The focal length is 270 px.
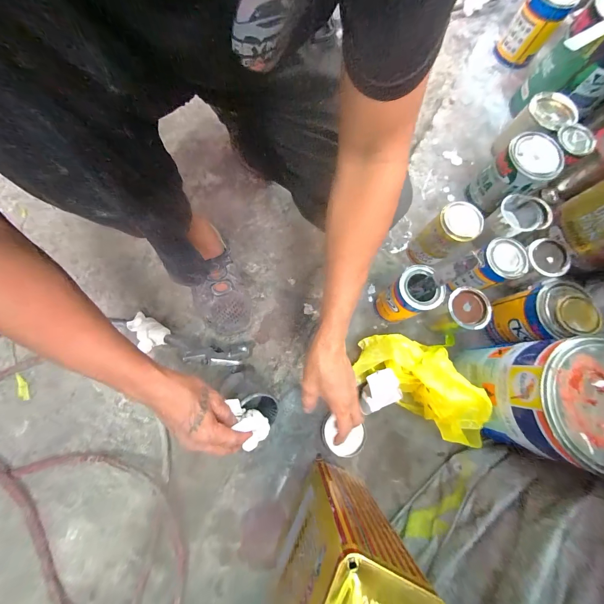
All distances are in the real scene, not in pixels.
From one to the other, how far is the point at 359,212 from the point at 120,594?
28.22 inches

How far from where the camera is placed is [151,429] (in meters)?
0.526

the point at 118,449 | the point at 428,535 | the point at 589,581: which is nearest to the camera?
the point at 589,581

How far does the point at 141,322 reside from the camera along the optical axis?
53.0cm

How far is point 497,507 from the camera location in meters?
0.379

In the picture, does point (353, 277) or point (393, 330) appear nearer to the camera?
point (353, 277)

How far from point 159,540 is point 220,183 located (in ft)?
2.354

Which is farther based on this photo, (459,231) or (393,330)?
(393,330)

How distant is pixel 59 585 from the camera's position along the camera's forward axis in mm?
449

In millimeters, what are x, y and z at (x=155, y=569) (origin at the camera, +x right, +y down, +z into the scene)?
(-236, 432, 429)

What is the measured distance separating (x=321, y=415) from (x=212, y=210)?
51.6 cm

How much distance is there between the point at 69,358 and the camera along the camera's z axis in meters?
0.277

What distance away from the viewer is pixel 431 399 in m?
0.431

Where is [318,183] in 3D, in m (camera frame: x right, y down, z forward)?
(0.028, -0.196, 0.441)

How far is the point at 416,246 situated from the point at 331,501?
466 millimetres

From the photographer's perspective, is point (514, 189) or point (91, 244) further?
point (91, 244)

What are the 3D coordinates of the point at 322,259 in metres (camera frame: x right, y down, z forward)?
(0.047, -0.096, 0.600)

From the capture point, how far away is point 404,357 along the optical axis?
45.4 cm

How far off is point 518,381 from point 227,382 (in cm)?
45.2

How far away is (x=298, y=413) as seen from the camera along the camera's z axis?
0.490 m

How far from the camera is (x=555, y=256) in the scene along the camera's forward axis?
490 mm

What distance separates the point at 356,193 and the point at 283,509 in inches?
20.04

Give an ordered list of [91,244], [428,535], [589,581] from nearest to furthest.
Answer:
[589,581] < [428,535] < [91,244]
